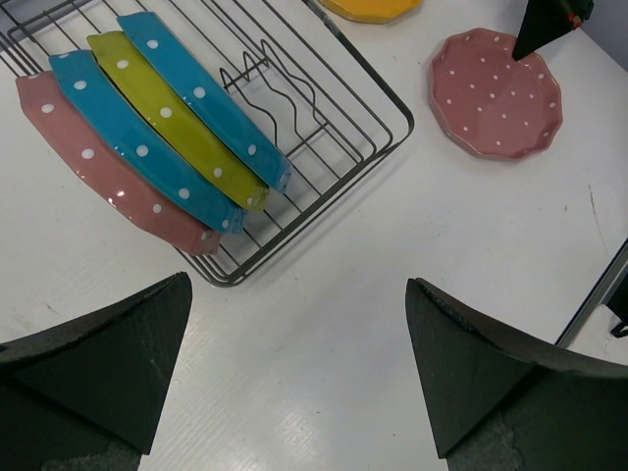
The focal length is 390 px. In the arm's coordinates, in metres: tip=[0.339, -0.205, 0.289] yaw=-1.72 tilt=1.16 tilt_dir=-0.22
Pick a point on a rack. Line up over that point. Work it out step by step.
Rack: pixel (324, 88)
Going straight down, the gripper lands at: (267, 321)
Offset right in the picture ≈ 0.057 m
Offset up in the picture ≈ 0.293 m
Picture right, in the arm's axes = (cos(yaw), sin(yaw)) = (cos(-1.72), sin(-1.72)) = (-0.149, -0.989)
Picture up, in the arm's axes = (-sin(yaw), cos(yaw)) = (0.989, -0.149)
Move = offset right · picture right + offset up · picture up = 0.057 · (-0.149, -0.989) + 0.293 · (0.989, -0.149) = (0.281, -0.100) m
New position = tip + move = (0.339, -0.205) + (0.281, -0.100) = (0.620, -0.305) m
Distance to move = √(0.281² + (-0.100)²) = 0.298 m
Lined up already (within 0.02 m)? 0.298 ≥ 0.02, so no
